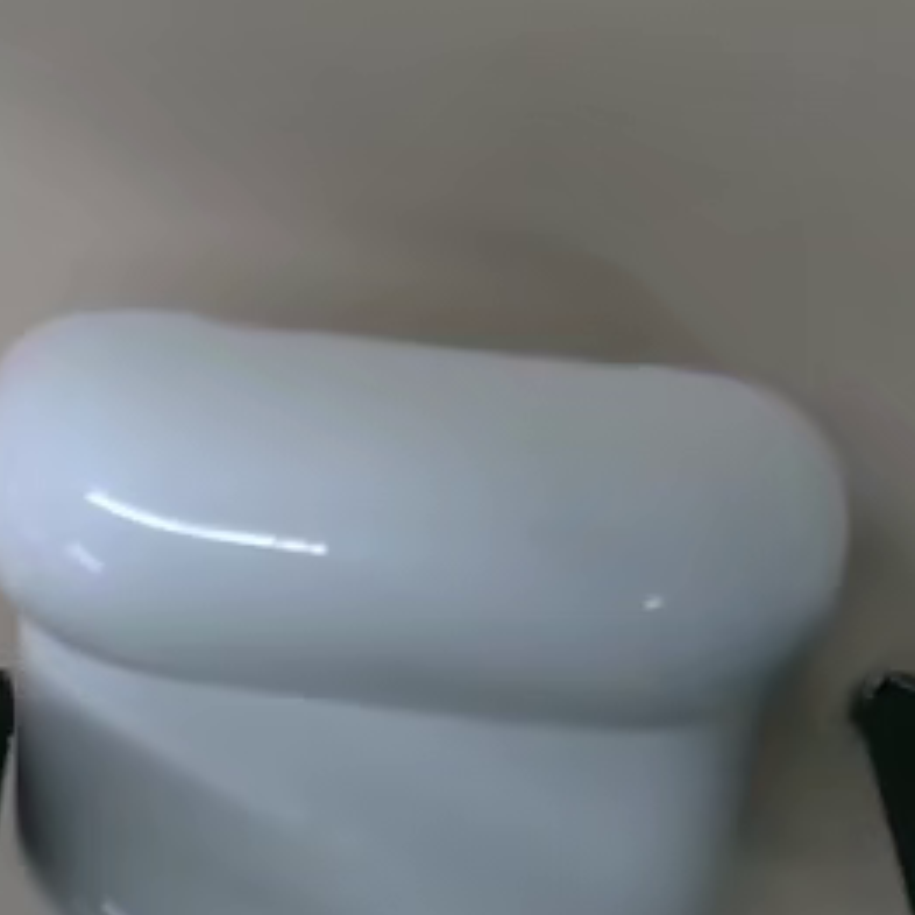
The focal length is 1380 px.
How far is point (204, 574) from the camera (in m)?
0.08
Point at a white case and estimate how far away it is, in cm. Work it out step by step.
Location: (406, 724)
Edges: (20, 646), (756, 726)
Apparent span = sqrt((756 - 20)^2 + (726 - 646)^2) = 740 px
True span: about 4.8 cm
Depth = focal length * true span / apparent span = 1380 * 4.8 / 740 = 9.0 cm
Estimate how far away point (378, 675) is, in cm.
8.4
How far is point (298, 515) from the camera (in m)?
0.08
